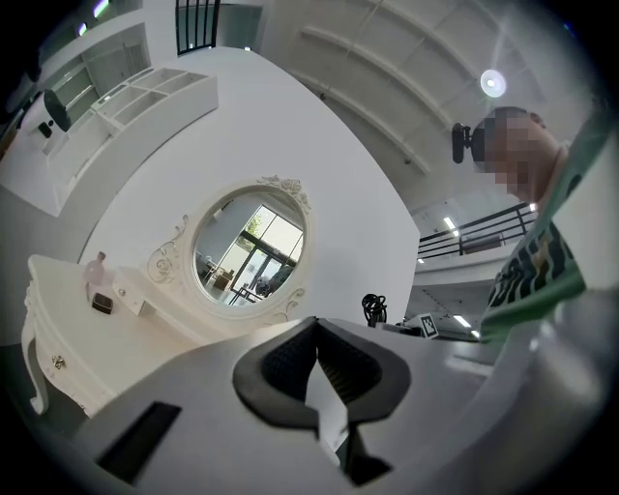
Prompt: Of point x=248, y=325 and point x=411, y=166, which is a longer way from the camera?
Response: Point x=411, y=166

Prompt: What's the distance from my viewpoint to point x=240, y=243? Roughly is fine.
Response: 62 centimetres

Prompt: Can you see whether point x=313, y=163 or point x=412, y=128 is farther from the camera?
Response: Point x=412, y=128

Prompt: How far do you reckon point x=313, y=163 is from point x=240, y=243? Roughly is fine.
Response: 65 centimetres

